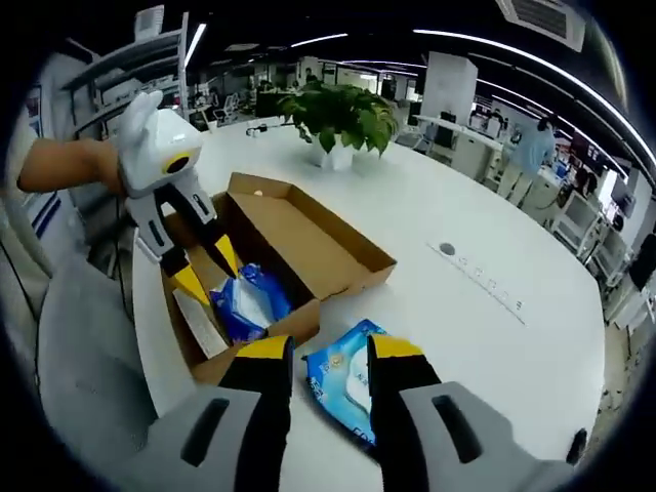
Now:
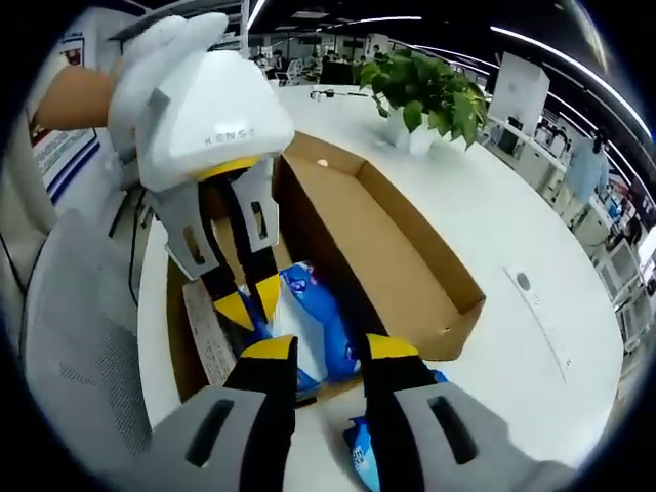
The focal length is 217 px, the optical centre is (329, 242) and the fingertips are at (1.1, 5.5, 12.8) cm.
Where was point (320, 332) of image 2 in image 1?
[269, 303]
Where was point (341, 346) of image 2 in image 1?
[285, 309]
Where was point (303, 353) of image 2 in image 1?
[260, 318]
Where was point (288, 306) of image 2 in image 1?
[246, 290]
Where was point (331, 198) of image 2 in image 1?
[266, 217]
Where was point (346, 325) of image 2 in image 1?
[286, 295]
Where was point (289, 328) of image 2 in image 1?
[247, 304]
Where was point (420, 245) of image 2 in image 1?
[339, 237]
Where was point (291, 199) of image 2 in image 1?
[238, 224]
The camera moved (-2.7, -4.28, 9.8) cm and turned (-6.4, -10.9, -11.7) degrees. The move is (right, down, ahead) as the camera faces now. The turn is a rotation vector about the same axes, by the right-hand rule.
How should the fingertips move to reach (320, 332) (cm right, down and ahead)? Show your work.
Match in image 1: (269, 303)
Lens distortion: small
Corrected for the turn = (269, 303) rotated by (6.4, 10.9, 11.7) degrees = (304, 267)
Shift in y = 267 − 332 = -65 px
Pixels from centre = 267 − 242 = 25 px
Depth = (focal length × move down − pixels from centre × move ahead) ÷ shift = (217 × (-4.28) − 25 × 9.8) ÷ (-65) = (-928.76 − 245) ÷ (-65) = -1173.76 ÷ (-65) = 18.1 cm
Right of the camera ≈ -0.8 cm
Down from the camera ≈ 8.0 cm
From the fingertips = (right, down, depth) − fingertips = (-0.8, 8.0, 18.1) − (1.1, 5.5, 12.8) = (-1.9, 2.5, 5.3) cm
Is that point where the fingertips would close? no
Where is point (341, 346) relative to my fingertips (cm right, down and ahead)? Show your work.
Match in image 1: (285, 309)
Lens distortion: too large to triangulate
Depth by eye ≈ 16.5 cm
Right of the camera ≈ 1.0 cm
Down from the camera ≈ 8.7 cm
From the fingertips = (right, down, depth) − fingertips = (1.0, 8.7, 16.5) − (1.1, 5.5, 12.8) = (-0.1, 3.2, 3.7) cm
Is that point where the fingertips would close? no
